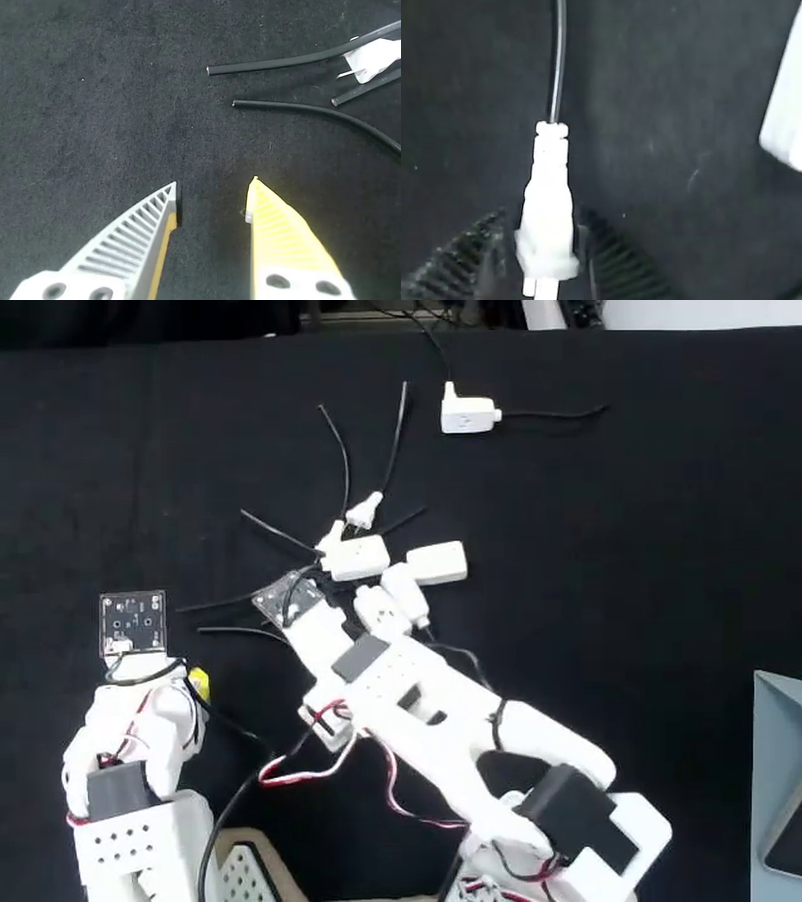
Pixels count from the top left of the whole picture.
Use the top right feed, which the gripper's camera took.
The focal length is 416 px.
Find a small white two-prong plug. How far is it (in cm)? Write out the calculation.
Position in the image: (547, 188)
Endpoints: (520, 222), (572, 217)
Span in the image = √((572 - 520)² + (222 - 217)²) = 52 px
Actual span ≈ 1.5 cm
Distance = focal length × actual span / span in the image = 416 × 1.5 / 52 = 12.0 cm
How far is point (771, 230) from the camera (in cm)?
12.9
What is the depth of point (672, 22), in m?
0.108
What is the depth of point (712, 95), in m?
0.114
